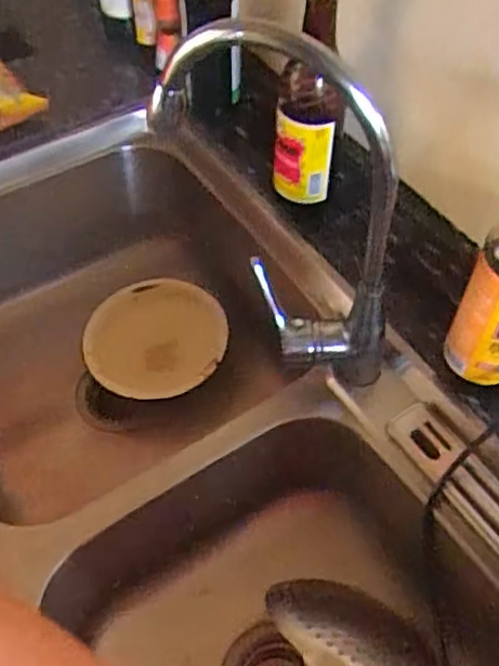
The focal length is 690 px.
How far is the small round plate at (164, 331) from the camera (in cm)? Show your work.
Opposite edges: (82, 339), (228, 339)
Physical size ≈ 18.0 cm
Size in pixels = 228 − 82 = 146 px
Depth = focal length × physical size / size in pixels = 690 × 18.0 / 146 = 85.1 cm
